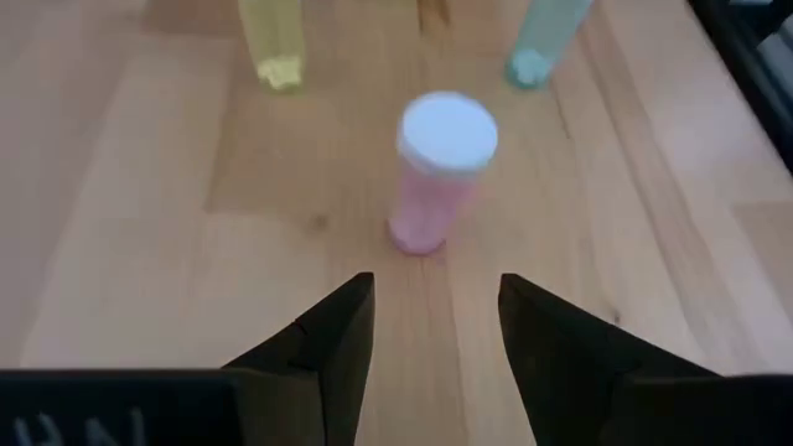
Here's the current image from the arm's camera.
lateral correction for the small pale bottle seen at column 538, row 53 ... right
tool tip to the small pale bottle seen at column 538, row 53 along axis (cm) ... 11
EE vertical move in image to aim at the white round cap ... up
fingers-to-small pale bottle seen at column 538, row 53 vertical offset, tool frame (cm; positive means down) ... -7
